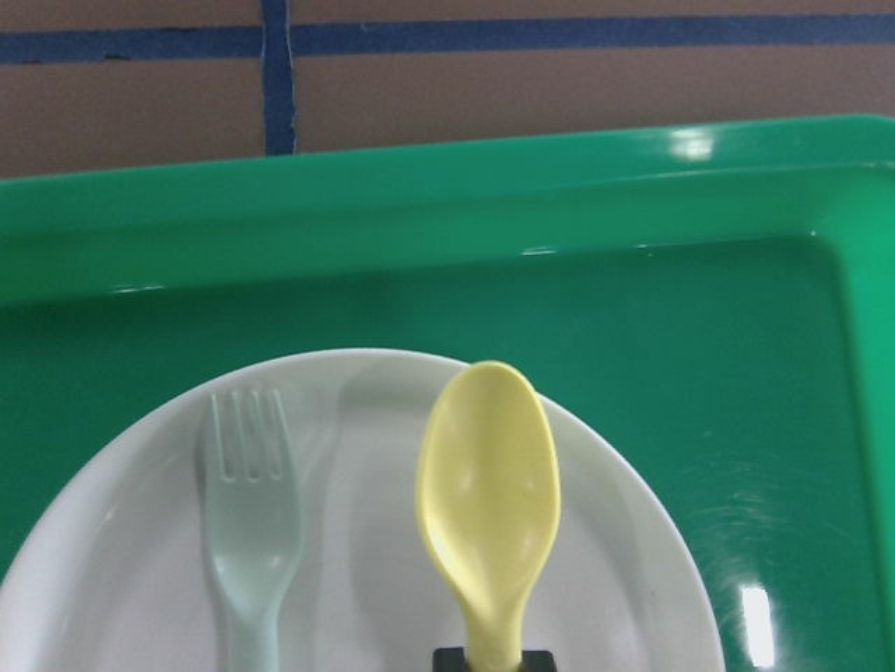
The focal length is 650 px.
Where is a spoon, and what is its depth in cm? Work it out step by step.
Location: (485, 475)
Edges: (417, 516), (558, 516)
Size in the image = 558 − 417 = 141 px
Real size ≈ 3.3 cm
Depth = focal length × real size ÷ size in the image = 650 × 3.3 ÷ 141 = 15.2 cm
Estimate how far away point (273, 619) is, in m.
0.171
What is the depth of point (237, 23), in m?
0.198
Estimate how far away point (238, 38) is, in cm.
19.7
